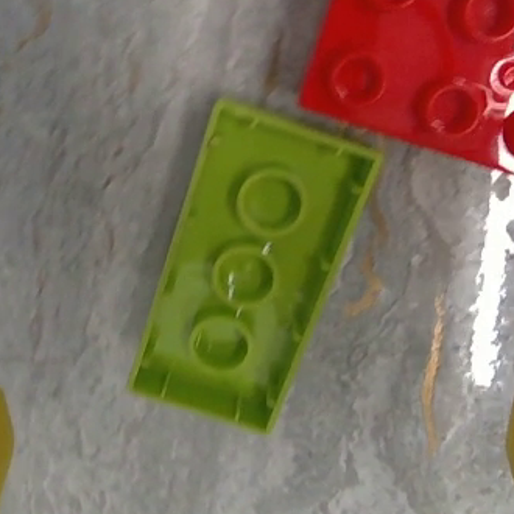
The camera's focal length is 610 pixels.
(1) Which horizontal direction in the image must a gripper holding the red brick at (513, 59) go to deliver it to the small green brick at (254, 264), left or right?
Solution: left
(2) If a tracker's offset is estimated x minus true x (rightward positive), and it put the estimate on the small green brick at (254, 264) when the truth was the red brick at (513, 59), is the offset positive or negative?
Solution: negative
